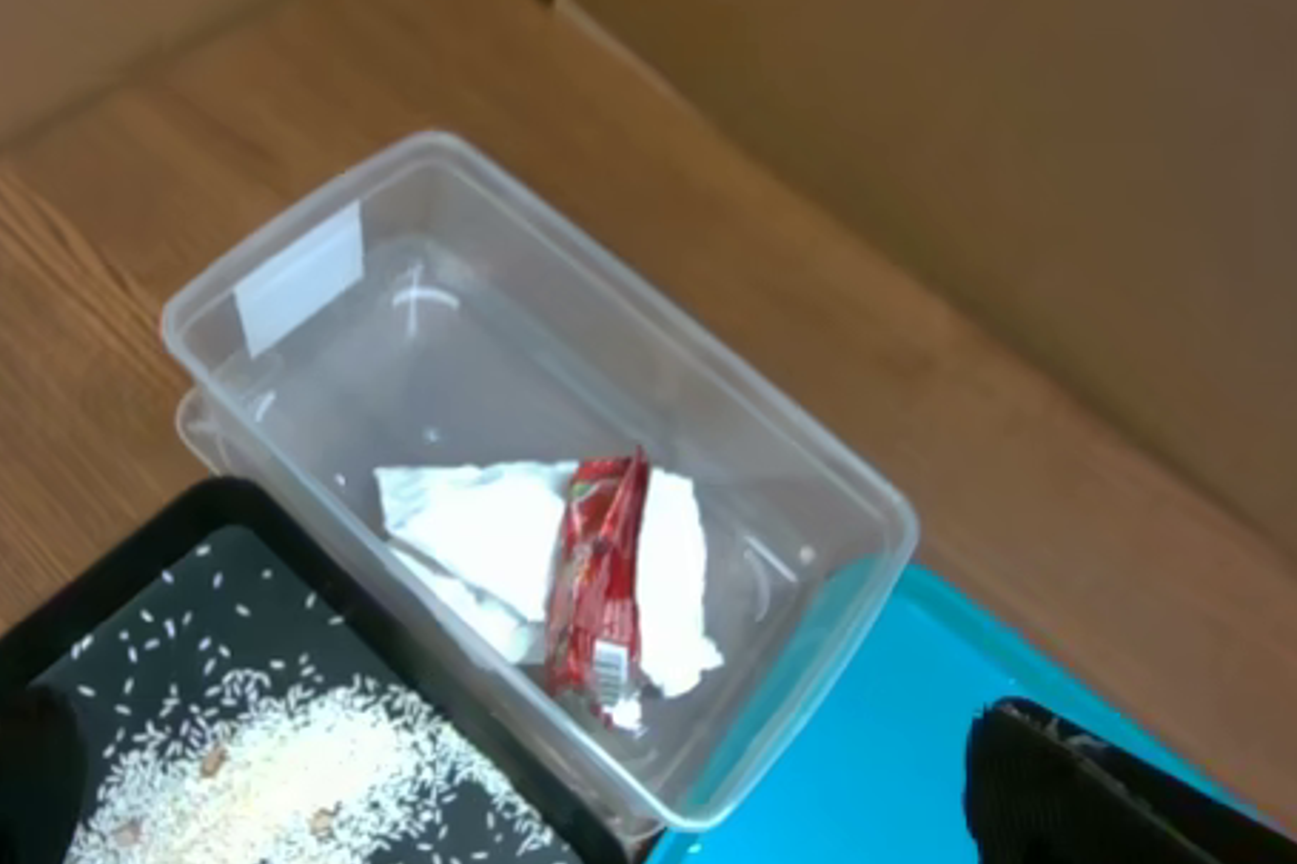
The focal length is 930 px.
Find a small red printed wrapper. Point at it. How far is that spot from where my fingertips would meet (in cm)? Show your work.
Where the fingertips would meet: at (521, 735), depth ≈ 9.5 cm
Small red printed wrapper: at (594, 620), depth ≈ 42.5 cm
Forward = object depth − fingertip depth = 42.5 − 9.5 = 33.0 cm
Right of the fingertips ≈ 3.0 cm
Down from the fingertips ≈ 6.3 cm
Distance = √(forward² + right² + down²) = √(33.0² + 3.0² + 6.3²) = 33.7 cm
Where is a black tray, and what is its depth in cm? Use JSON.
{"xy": [226, 506], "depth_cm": 45.1}
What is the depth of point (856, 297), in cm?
61.4
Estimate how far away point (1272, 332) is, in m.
0.492
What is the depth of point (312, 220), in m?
0.449
